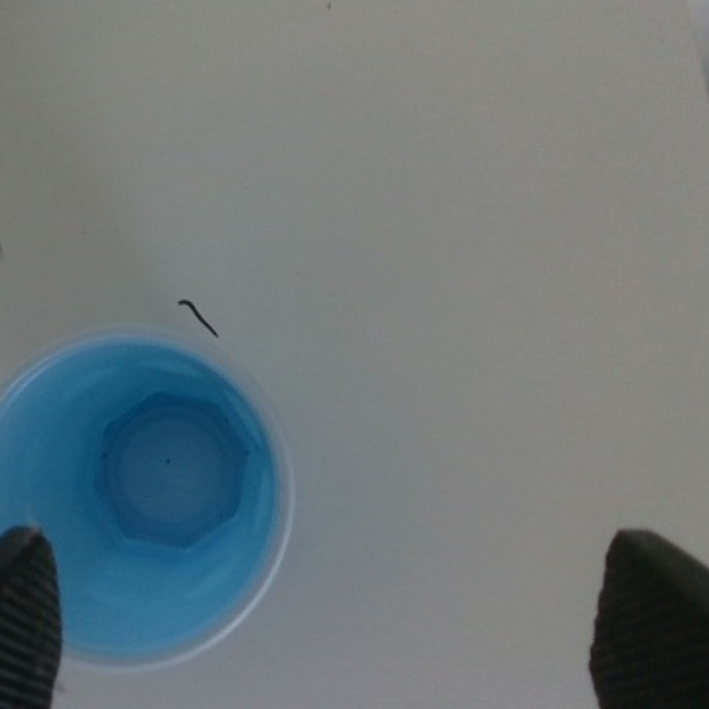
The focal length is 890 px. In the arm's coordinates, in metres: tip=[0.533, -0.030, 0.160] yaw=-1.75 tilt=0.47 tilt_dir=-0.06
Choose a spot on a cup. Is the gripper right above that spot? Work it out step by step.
Cup: at (127, 499)
Going straight down, the gripper lands at: (334, 509)
Gap right in the picture ≈ -0.065 m
Gap up in the picture ≈ 0.002 m
Picture right, in the arm's axes = (cos(yaw), sin(yaw)) = (cos(-1.75), sin(-1.75)) = (-0.178, -0.984)
Picture up, in the arm's axes = (-sin(yaw), cos(yaw)) = (0.984, -0.178)
Move = gap right × picture right + gap up × picture up = -0.065 × (-0.178, -0.984) + 0.002 × (0.984, -0.178) = (0.014, 0.064) m
Target = tip + move = (0.533, -0.030) + (0.014, 0.064) = (0.547, 0.034) m
Length of the move = √(0.014² + 0.064²) = 0.066 m
Lined up (within 0.02 m)? 0.066 ≥ 0.02, so no
